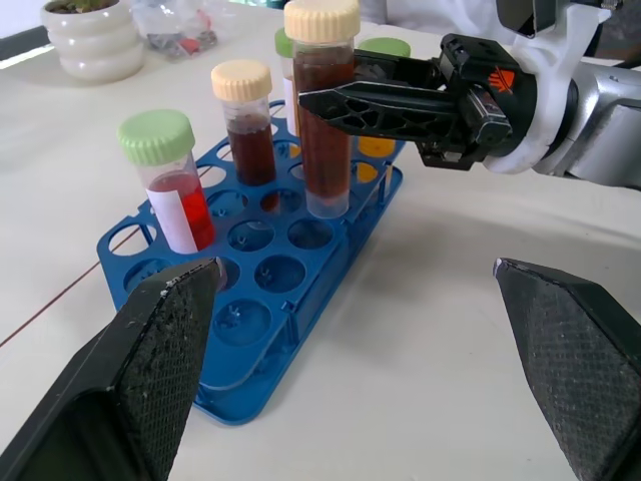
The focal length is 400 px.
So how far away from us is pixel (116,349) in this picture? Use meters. Looks like 0.061 meters.
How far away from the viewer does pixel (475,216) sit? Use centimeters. It's roughly 31.4 centimeters from the lens.
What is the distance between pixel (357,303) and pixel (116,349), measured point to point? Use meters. Close to 0.206 meters.
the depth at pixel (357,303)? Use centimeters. Maybe 25.8 centimeters.
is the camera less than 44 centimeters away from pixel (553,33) Yes
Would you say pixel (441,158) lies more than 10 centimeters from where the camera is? Yes
